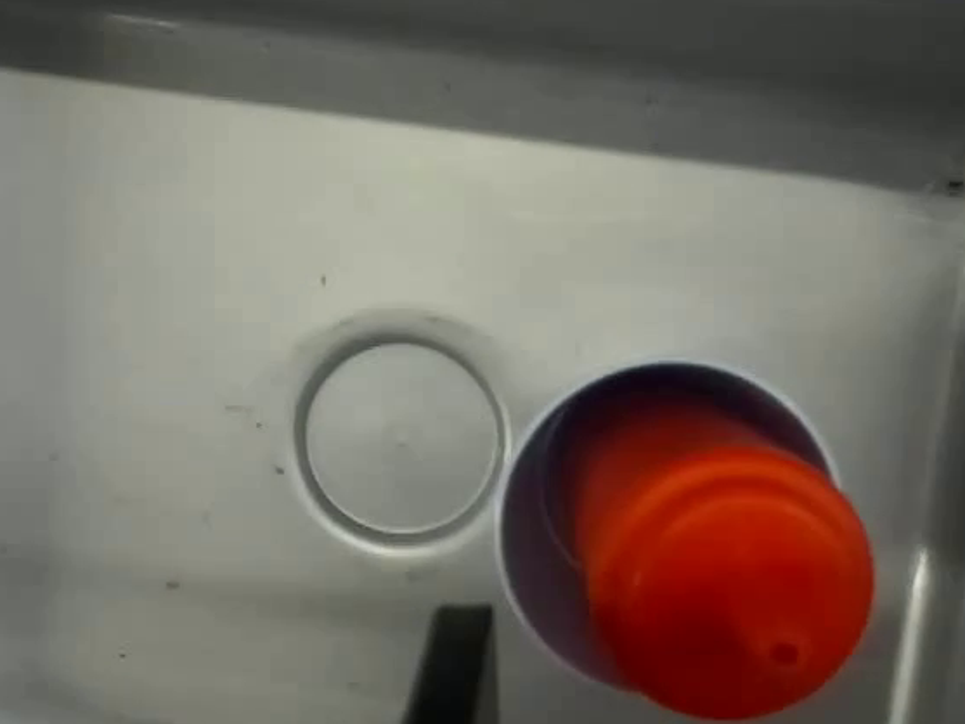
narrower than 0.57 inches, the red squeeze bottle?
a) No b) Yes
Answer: a
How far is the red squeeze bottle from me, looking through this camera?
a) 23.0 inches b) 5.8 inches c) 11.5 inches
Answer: b
